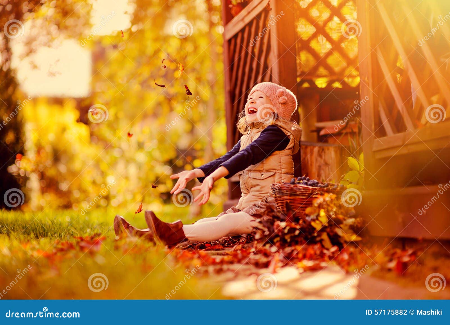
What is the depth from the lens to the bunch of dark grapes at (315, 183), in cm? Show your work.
Edge pixels: (291, 179), (341, 185)
Real size across the line of sight ≈ 34.6 cm
Size in pixels = √((341 − 291)² + (185 − 179)²) = 50 px
Focal length ≈ 460 px
Distance from the camera = focal length × real size ÷ size in pixels = 460 × 34.6 ÷ 50 = 318.3 cm
